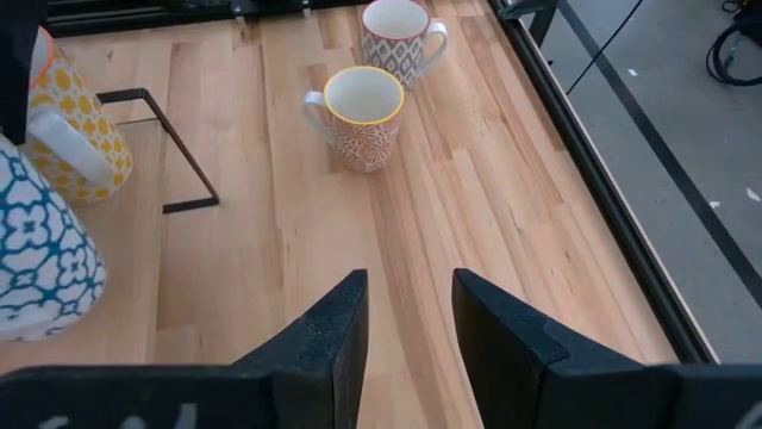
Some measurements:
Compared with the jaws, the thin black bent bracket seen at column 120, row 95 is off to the left.
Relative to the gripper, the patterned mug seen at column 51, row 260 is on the left.
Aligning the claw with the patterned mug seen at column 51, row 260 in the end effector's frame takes 18 centimetres left and 4 centimetres down.
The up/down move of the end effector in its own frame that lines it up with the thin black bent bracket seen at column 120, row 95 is 4 centimetres up.
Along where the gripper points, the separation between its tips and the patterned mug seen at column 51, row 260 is 9 centimetres.
